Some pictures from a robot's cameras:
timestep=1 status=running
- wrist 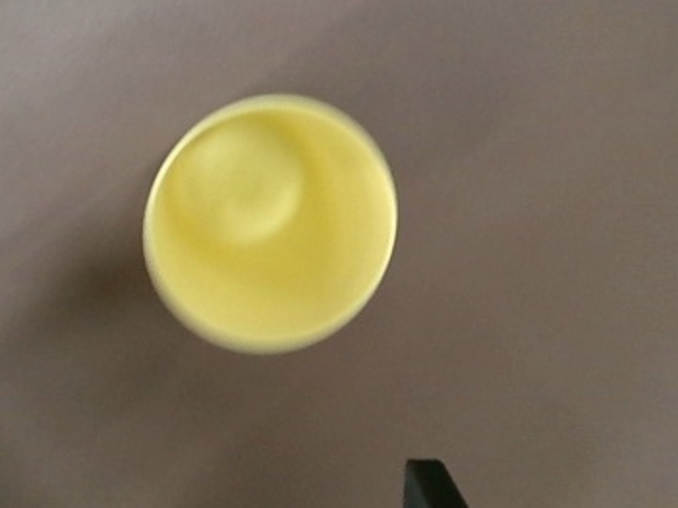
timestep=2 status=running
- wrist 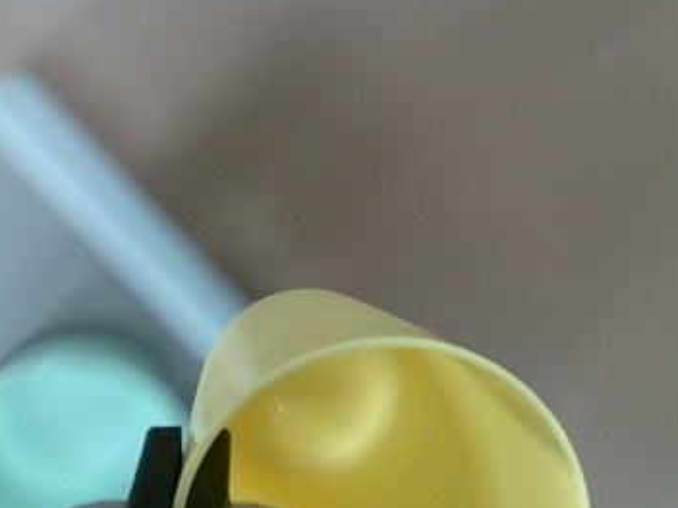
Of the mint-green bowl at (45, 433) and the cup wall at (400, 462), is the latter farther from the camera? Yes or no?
No
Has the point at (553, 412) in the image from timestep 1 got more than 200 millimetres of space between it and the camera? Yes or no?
Yes
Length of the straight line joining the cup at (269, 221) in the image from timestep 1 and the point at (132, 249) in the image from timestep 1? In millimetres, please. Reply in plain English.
Estimated: 57 millimetres.
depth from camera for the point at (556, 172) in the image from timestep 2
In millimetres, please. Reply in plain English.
It's about 392 millimetres away.
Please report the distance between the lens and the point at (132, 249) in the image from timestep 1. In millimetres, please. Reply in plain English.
About 299 millimetres from the camera.
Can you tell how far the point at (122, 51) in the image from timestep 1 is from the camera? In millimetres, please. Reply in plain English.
Looks like 275 millimetres.
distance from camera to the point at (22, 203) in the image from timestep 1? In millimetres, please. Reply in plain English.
Maybe 281 millimetres.
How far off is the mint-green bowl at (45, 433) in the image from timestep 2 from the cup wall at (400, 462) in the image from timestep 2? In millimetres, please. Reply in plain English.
Estimated: 219 millimetres.
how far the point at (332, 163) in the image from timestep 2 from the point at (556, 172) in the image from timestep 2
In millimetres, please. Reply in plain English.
I'd say 115 millimetres.
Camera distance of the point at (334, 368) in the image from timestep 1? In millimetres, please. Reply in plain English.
Roughly 335 millimetres from the viewpoint.
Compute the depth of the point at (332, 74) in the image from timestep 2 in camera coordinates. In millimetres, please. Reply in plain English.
348 millimetres, roughly.
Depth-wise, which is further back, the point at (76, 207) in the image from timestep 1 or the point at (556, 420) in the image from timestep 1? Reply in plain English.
My answer is the point at (556, 420) in the image from timestep 1.
